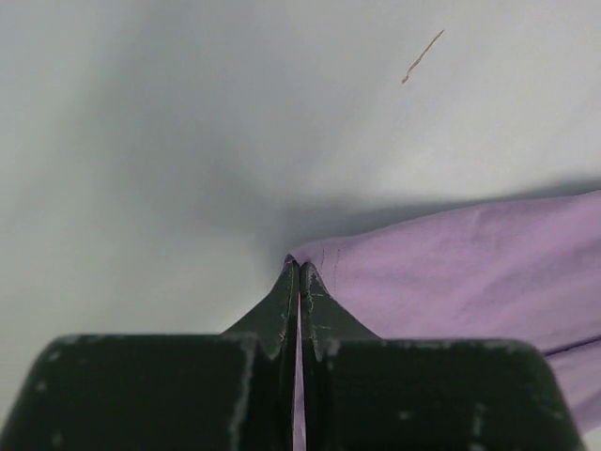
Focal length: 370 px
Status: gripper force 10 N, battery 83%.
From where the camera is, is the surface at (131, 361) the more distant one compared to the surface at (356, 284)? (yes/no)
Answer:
no
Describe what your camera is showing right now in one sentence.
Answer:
My dark gripper is at the edge of a piece of light purple fabric lying on a plain, pale surface, with a thin brown mark on the surface further away.
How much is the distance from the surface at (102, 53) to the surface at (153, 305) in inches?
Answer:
4 inches
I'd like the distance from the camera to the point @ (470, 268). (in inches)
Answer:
8 inches
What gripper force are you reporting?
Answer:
It's 10 N.
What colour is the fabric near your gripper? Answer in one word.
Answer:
Purple
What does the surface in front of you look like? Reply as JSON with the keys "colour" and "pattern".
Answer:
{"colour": "pale grey or white", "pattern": "plain"}
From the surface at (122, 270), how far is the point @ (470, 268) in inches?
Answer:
7 inches
